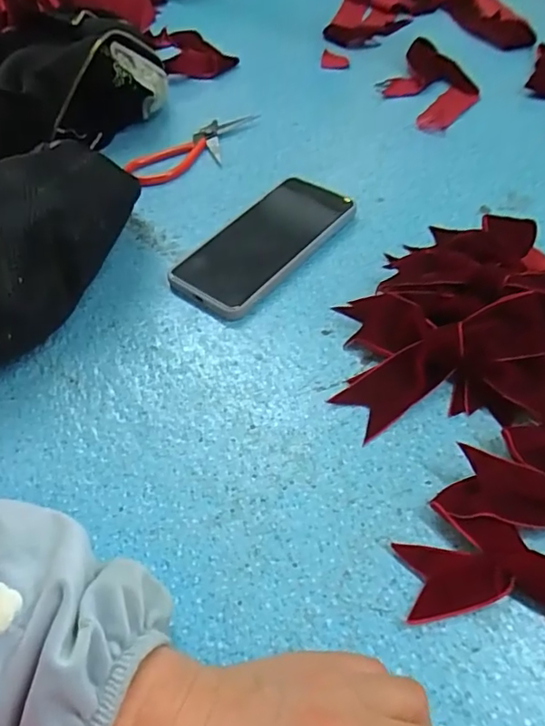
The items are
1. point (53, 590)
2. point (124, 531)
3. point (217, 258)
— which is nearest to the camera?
point (53, 590)

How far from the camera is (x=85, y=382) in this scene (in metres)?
0.391

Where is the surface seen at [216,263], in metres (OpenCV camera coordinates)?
(-0.045, -0.079, 0.443)

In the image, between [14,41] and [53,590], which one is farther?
[14,41]

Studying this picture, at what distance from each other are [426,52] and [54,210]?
0.485 meters

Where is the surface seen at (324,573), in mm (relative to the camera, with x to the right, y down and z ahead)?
(28, 114, 298)

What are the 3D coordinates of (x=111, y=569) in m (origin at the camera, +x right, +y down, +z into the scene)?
(-0.074, 0.095, 0.252)

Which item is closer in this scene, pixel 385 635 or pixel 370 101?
pixel 385 635

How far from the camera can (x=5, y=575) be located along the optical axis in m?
0.235

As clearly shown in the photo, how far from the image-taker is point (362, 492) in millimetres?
325

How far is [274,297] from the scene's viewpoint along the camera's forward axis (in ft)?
1.414

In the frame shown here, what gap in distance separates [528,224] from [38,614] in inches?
16.15

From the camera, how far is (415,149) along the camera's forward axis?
1.794 ft

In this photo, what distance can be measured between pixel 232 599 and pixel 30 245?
25.5cm

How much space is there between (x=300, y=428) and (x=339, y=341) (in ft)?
0.261

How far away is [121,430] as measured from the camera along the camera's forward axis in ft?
1.197

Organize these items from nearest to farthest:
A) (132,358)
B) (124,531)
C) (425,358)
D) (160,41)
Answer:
1. (124,531)
2. (425,358)
3. (132,358)
4. (160,41)

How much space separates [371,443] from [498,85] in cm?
46.4

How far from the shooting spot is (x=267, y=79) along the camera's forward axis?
65.5 cm

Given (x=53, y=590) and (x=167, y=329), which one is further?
(x=167, y=329)

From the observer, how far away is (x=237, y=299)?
418 millimetres

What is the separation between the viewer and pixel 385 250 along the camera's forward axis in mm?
453

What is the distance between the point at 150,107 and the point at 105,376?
1.111 feet
